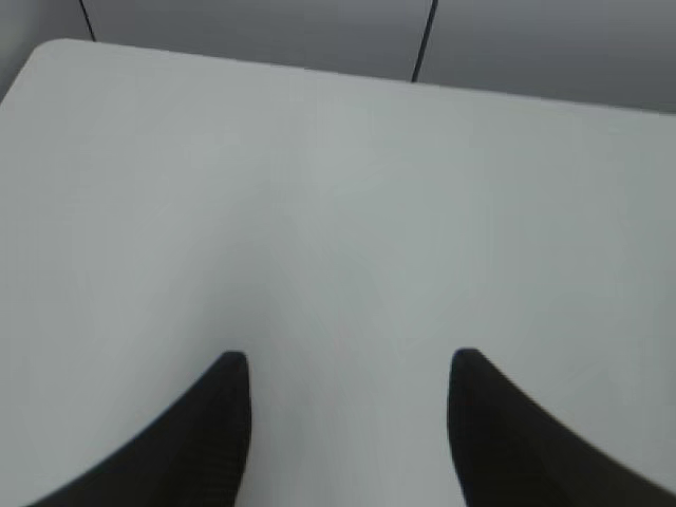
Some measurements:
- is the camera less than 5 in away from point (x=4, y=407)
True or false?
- False.
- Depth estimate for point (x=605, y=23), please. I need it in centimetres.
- 53.8 cm.
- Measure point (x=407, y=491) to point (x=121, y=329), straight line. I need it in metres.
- 0.221 m.
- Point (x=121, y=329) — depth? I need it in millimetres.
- 369 mm.
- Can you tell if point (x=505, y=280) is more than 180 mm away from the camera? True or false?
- True.
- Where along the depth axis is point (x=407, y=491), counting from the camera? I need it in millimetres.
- 329 mm.
